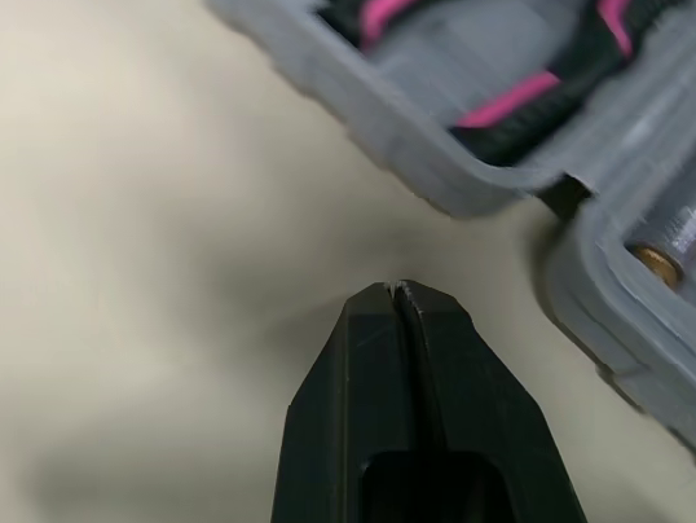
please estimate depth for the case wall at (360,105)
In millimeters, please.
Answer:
Around 104 mm
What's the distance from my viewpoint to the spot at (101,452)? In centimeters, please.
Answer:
Around 8 cm
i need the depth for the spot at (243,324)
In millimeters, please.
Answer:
Around 93 mm
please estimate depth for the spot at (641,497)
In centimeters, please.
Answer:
Around 9 cm
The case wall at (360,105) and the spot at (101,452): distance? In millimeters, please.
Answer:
Around 78 mm
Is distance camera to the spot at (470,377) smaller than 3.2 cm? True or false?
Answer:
False
